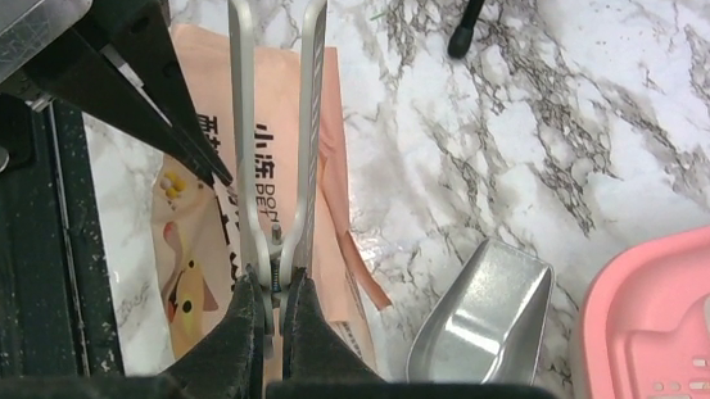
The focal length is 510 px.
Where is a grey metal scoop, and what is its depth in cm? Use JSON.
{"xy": [480, 336], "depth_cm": 37.3}
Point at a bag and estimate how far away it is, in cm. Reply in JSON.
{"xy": [194, 222], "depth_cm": 30.4}
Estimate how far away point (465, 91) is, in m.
0.43
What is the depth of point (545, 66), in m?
0.44
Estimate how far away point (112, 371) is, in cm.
40.4
